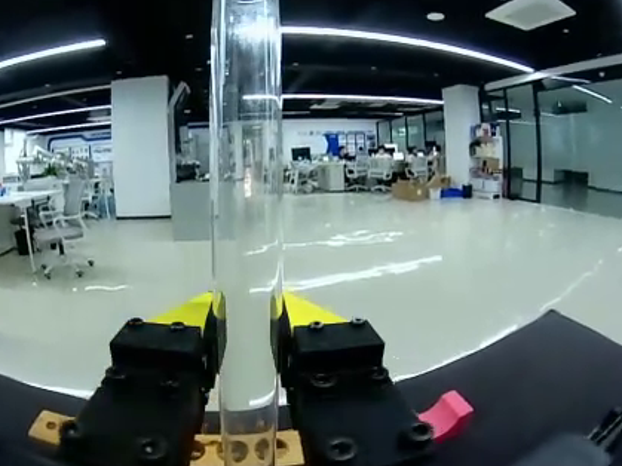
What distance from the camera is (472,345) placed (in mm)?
1744

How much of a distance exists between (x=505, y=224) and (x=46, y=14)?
6481 mm

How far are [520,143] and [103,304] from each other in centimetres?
719.0

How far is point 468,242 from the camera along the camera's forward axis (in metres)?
3.647

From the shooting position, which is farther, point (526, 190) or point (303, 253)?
point (526, 190)

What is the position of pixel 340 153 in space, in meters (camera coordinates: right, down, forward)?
(0.556, -1.417, 5.552)

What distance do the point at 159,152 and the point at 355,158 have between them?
345.6 cm

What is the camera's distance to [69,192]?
8.106 feet

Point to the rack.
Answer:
[204,460]

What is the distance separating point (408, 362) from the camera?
1660 mm

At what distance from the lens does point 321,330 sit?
88 millimetres

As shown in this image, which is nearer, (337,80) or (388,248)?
(388,248)

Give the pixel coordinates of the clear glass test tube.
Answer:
[248, 208]

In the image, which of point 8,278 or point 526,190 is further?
point 526,190

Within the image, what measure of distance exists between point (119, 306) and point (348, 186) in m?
4.789

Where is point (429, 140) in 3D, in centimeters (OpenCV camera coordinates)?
(254.4, -182.3, 605.2)

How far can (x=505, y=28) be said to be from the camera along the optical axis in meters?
3.008

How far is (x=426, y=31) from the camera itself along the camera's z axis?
3373 mm

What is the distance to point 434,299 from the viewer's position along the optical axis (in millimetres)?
2410
